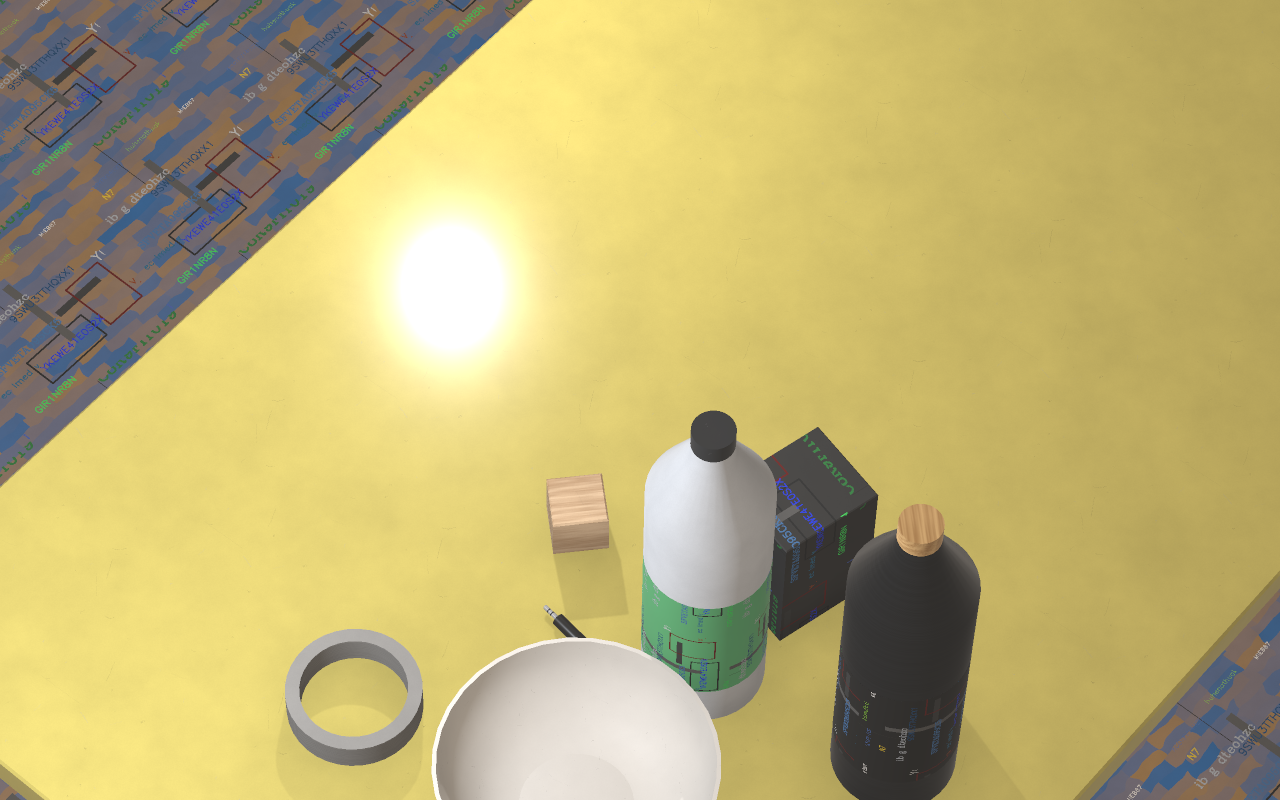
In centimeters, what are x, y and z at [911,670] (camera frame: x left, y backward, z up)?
(-17.8, -299.1, -17.7)

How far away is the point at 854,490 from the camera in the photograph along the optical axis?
315.1cm

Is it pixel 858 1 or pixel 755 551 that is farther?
pixel 858 1

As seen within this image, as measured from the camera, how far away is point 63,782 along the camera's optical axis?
316.1 cm

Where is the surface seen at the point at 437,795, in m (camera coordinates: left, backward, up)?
(0.137, -3.087, -0.268)

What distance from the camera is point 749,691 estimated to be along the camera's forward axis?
3.189m

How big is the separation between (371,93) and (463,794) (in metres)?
1.641

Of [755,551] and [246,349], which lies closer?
[755,551]

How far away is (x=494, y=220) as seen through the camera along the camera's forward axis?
342.1 centimetres

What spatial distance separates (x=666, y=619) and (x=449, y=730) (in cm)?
17.1

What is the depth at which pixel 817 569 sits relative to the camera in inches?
125.11

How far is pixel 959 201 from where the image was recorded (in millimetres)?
3435

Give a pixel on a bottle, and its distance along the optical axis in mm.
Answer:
[904, 661], 2982 mm

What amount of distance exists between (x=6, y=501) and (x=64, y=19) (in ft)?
4.927

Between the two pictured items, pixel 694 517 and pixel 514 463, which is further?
pixel 514 463

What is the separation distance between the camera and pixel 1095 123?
11.404 feet

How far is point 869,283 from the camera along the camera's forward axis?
3.394 m

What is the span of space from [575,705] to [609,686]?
0.091 ft
